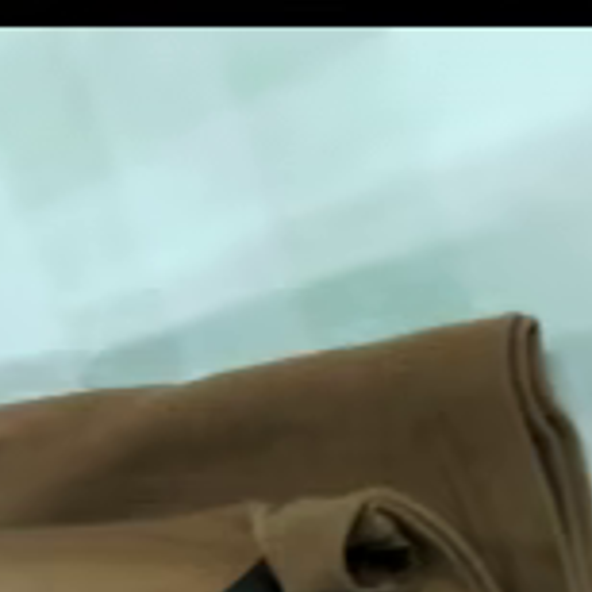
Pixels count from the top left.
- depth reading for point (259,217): 20.7 cm
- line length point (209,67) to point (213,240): 3.9 cm
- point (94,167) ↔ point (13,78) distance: 3.4 cm
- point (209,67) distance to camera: 20.5 cm
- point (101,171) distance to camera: 23.0 cm
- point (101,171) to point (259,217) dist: 5.0 cm
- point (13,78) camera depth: 24.1 cm
